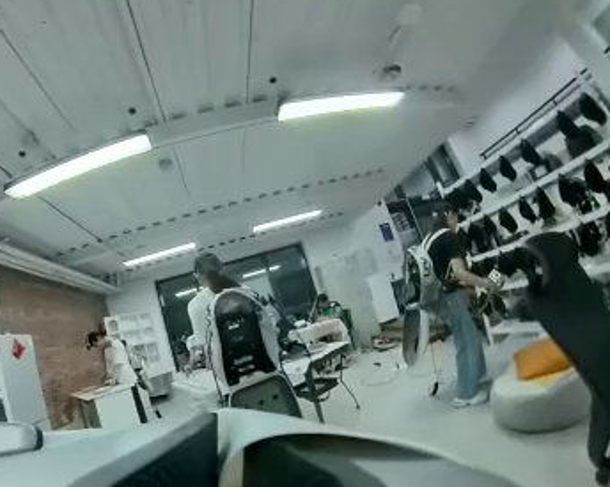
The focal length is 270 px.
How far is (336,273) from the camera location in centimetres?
550.0

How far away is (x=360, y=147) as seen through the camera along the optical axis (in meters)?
3.800

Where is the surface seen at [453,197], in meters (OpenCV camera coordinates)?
(1.750, -0.560, 3.141)

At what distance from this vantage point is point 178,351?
412.9 centimetres

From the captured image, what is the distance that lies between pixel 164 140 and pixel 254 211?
233.6cm

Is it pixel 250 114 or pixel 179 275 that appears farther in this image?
pixel 179 275

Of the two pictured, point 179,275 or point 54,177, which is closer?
point 54,177

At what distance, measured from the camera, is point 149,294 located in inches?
170.09

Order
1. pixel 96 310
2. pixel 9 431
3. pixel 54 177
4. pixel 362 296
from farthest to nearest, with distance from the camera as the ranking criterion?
pixel 362 296
pixel 96 310
pixel 54 177
pixel 9 431

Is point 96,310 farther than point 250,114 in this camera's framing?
Yes

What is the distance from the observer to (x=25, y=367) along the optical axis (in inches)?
52.40

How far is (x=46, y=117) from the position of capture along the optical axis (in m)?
1.305

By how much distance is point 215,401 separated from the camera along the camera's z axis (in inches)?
49.47

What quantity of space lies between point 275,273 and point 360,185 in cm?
223.1

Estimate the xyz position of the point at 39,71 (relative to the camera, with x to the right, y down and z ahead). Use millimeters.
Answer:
(-1532, -1188, 1019)

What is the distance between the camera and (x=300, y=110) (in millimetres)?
2073

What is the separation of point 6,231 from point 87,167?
6.564ft

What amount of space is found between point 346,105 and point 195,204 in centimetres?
240.0

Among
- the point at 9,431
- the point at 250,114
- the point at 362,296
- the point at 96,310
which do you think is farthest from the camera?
the point at 362,296

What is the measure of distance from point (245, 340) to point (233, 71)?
1953 mm

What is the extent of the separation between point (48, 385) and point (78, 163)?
2.928 m

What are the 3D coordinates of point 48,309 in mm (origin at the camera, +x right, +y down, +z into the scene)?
(-3569, 845, 2565)

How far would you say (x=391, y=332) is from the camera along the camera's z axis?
16.831ft
